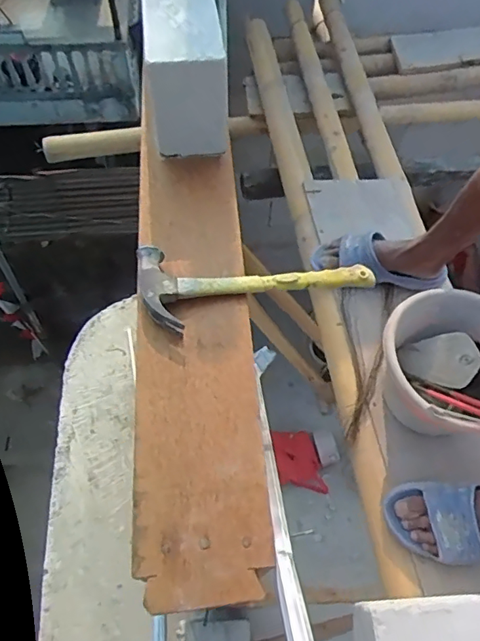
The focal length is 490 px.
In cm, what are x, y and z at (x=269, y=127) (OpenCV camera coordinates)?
(7.8, -51.9, 132.4)

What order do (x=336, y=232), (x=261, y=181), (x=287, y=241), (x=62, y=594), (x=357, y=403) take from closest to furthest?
(x=357, y=403) < (x=336, y=232) < (x=261, y=181) < (x=62, y=594) < (x=287, y=241)

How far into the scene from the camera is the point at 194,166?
27.65 inches

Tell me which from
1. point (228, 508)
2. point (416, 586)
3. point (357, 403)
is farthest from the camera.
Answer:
point (357, 403)

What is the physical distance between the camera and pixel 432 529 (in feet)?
2.444

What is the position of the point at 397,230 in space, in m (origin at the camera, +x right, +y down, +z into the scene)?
(0.366, -0.210, 1.148)

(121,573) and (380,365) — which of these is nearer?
(380,365)

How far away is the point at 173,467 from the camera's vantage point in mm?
490

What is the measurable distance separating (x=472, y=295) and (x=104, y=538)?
1.998 meters

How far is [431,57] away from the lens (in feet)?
4.975

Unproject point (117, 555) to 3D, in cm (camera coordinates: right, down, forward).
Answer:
(-54.3, 104.4, 218.9)

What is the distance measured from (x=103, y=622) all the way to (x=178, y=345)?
198.2cm

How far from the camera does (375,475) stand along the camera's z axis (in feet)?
2.714

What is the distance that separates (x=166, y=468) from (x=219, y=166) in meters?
0.425

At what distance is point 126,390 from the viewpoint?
2.601m

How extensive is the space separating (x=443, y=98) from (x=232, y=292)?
1.215 metres

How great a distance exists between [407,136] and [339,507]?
1.709 m

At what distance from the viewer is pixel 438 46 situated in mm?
1537

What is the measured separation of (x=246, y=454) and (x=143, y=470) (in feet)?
0.338

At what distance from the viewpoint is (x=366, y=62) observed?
147.3 centimetres

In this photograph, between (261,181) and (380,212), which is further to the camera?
(261,181)

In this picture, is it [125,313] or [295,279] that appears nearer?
[295,279]

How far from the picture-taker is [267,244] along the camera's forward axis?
2525mm
